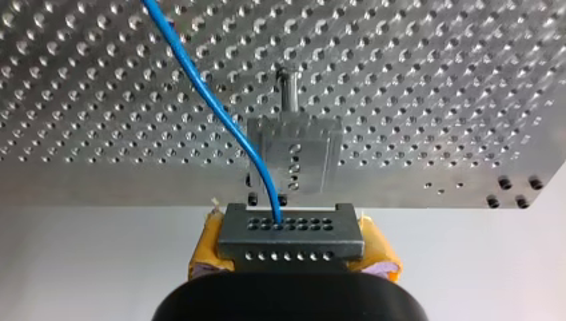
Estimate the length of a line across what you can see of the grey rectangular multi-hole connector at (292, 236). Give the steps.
Real size ≈ 4.1 cm
Endpoints: (219, 236), (361, 236)
Size in pixels = 361 − 219 = 142 px
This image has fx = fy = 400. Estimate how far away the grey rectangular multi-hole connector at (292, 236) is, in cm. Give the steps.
Distance = focal length × real size ÷ size in pixels = 400 × 4.1 ÷ 142 = 11.5 cm
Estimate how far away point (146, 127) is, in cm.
33.2
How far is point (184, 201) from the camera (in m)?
0.41
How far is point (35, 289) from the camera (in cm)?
59.1
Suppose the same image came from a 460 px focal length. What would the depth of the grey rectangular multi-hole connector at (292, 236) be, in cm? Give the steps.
Distance = focal length × real size ÷ size in pixels = 460 × 4.1 ÷ 142 = 13.3 cm
